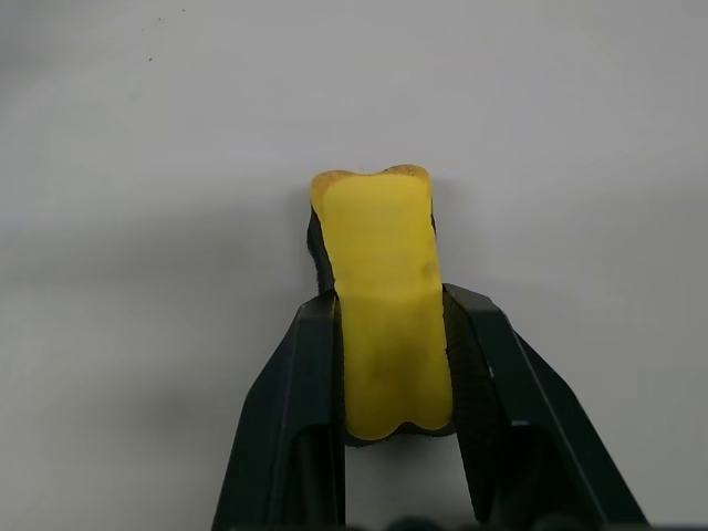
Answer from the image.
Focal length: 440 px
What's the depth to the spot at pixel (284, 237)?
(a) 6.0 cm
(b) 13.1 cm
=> b
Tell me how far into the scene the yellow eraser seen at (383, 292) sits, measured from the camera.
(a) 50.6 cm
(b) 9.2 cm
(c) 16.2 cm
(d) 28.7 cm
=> b
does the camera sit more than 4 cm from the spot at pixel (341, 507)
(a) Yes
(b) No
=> a
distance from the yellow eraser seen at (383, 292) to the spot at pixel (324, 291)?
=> 1.3 cm
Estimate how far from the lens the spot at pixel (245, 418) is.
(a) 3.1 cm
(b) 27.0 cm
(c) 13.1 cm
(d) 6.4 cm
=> d
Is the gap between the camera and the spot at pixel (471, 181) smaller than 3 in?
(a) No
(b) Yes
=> a
